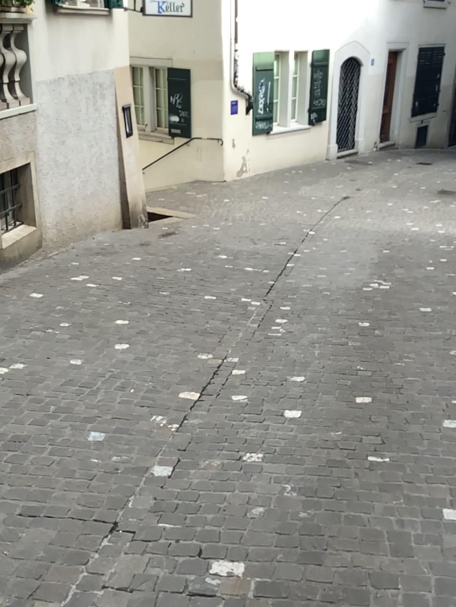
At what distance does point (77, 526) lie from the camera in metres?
2.99

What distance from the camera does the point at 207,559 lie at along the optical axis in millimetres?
2769

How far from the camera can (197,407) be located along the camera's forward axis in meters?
4.27

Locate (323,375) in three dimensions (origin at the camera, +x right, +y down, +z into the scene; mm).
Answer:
(609, 457, 4837)

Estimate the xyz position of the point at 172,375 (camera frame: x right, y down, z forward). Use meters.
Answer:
(-0.35, 0.44, 4.74)

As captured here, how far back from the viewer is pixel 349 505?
3.18 meters

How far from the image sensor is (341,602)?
2.50 meters

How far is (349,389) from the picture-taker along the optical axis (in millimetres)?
4609

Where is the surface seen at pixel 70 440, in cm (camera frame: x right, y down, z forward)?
(-77, 67, 378)

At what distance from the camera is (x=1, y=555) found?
9.13ft

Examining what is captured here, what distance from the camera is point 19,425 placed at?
12.9 feet

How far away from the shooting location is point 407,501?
322cm
